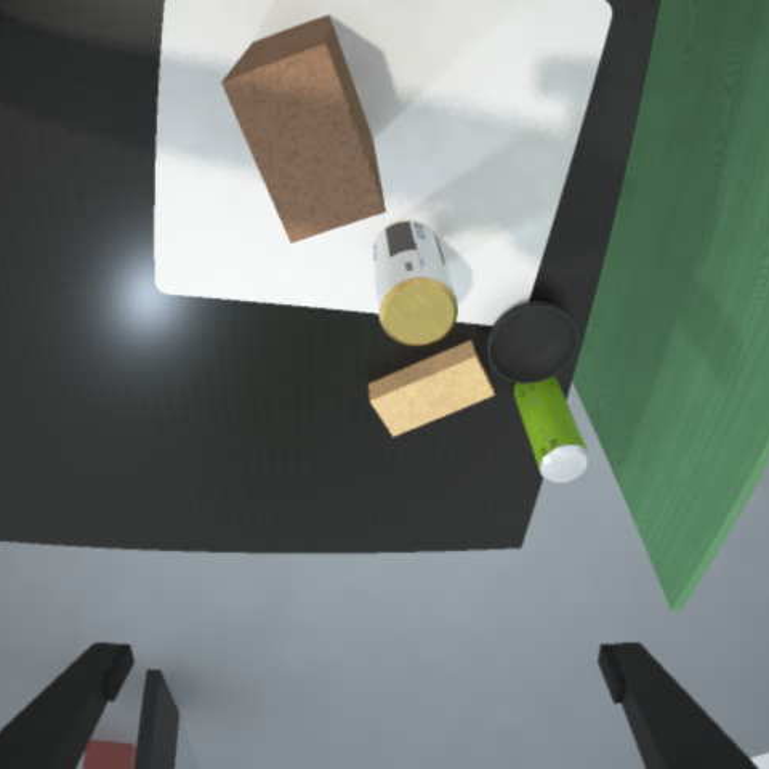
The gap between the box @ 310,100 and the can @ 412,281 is 8.5 cm.
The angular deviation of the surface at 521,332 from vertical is 90 deg.
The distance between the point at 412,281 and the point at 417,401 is 21.7 cm.
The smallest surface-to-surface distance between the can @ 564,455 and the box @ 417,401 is 3.2 cm.
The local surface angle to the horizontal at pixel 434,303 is 0 deg.
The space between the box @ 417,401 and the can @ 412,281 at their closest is 9.8 cm.
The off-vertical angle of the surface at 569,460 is 90 deg.
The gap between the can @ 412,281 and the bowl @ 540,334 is 8.5 cm.
